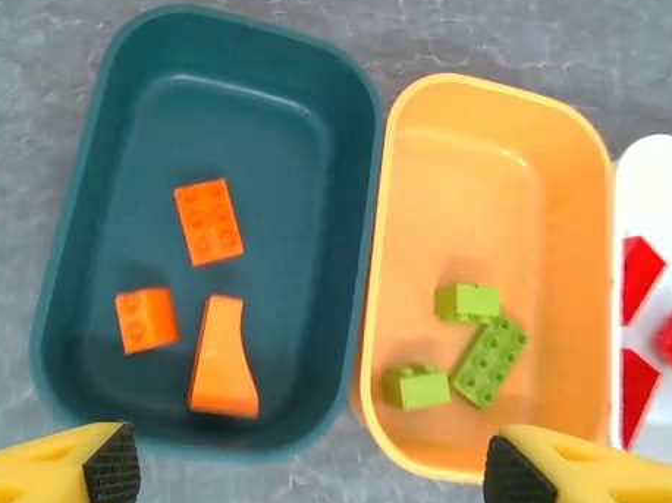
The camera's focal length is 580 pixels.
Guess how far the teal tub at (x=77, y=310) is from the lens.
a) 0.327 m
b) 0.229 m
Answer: a
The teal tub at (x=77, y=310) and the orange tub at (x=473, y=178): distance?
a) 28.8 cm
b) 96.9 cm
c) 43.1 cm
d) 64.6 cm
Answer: a
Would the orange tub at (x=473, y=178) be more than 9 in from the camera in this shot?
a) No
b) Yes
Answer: b
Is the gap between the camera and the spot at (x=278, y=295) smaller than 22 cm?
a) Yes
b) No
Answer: b
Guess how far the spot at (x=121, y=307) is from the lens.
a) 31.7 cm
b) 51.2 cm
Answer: a
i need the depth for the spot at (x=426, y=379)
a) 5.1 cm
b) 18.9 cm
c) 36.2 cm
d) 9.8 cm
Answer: c
